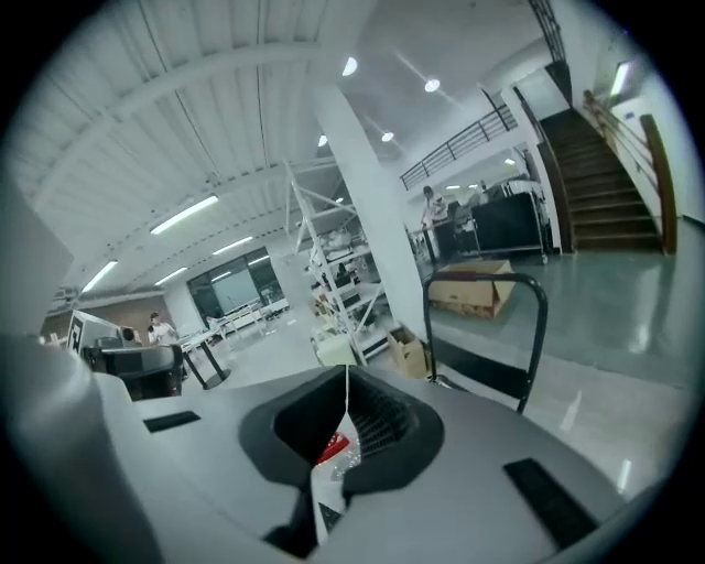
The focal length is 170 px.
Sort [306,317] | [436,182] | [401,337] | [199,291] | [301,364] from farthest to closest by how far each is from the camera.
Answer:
1. [436,182]
2. [199,291]
3. [306,317]
4. [301,364]
5. [401,337]

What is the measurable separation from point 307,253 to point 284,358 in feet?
14.713

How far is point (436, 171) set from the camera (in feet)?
18.564

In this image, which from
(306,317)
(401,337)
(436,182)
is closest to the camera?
(401,337)

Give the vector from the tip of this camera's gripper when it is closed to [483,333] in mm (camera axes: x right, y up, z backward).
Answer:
(904, -266, -810)

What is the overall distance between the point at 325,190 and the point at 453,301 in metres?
1.782

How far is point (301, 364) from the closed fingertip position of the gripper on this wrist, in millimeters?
2303

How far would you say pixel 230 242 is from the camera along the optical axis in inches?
178.40

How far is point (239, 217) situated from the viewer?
353.2cm

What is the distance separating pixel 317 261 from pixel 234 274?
5441 mm

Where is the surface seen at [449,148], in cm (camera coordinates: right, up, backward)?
(380.2, 516.4, -463.6)

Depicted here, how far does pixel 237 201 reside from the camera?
2810 millimetres

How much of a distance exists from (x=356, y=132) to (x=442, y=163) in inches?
259.29

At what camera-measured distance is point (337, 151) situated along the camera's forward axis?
4.012 feet

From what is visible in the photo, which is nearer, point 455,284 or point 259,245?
point 455,284

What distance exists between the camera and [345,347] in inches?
52.85

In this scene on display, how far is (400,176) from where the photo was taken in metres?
7.271

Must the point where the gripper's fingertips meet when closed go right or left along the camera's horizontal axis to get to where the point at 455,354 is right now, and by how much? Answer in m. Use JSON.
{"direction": "right", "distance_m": 0.483}

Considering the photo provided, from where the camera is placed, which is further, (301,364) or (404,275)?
(301,364)

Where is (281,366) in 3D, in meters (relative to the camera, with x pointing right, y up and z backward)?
(-0.972, -1.170, -2.186)

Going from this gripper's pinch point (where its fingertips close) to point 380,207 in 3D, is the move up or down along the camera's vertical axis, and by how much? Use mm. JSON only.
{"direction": "up", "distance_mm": 682}

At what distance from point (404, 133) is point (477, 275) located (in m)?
8.262

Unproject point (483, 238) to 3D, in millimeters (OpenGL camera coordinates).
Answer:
(1796, 630, -1836)

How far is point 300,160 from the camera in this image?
2.218 m

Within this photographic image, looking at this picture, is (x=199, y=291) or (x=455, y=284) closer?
(x=455, y=284)

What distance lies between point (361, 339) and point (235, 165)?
2940 millimetres

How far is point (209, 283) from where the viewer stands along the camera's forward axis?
499.3cm
